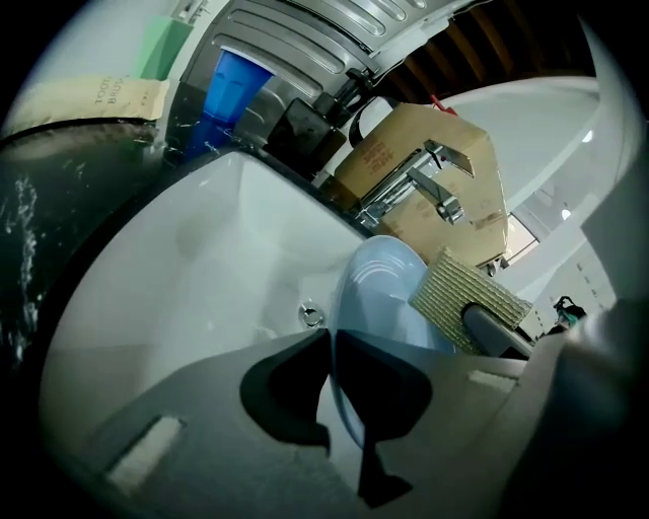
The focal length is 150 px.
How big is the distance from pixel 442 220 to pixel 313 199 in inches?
13.33

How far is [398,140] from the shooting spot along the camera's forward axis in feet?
1.17

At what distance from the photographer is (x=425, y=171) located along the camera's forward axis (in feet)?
0.66

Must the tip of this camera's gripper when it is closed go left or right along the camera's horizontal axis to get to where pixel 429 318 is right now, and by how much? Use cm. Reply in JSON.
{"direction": "right", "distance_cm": 11.4}

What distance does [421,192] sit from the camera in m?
0.20

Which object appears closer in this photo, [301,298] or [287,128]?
[287,128]

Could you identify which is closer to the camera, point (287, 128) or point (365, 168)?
point (287, 128)

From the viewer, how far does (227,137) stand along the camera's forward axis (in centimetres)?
11.6

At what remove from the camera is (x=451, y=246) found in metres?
0.40

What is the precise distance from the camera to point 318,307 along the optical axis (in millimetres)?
269

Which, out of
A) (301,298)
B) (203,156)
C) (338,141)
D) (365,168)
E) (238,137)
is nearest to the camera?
(203,156)

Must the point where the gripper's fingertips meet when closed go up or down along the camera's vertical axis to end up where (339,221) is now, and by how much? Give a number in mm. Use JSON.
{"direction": "up", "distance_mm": 104}

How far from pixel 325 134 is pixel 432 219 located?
329mm

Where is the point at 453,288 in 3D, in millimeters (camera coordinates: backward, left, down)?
(-131, -133, 35)

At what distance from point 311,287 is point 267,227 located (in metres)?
0.13

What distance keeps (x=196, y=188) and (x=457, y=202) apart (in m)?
0.25

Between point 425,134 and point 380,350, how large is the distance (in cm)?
46.2

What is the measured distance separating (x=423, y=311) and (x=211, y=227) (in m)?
0.26

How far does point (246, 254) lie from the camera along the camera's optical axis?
19.9 cm

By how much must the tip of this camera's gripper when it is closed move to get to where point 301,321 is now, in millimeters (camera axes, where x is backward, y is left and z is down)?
(-133, 50, 59)

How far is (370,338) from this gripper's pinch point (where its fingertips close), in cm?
3.0

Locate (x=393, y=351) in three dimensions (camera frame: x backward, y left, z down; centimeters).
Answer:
(-6.7, -3.5, 4.9)

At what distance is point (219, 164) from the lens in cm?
11.4

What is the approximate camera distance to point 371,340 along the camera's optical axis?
0.08 metres

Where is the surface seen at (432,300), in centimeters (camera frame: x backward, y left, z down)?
(-14.9, -12.0, 5.1)

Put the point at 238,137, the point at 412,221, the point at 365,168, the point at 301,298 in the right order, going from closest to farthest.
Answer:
the point at 238,137 → the point at 301,298 → the point at 412,221 → the point at 365,168

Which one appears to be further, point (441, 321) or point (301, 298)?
point (301, 298)
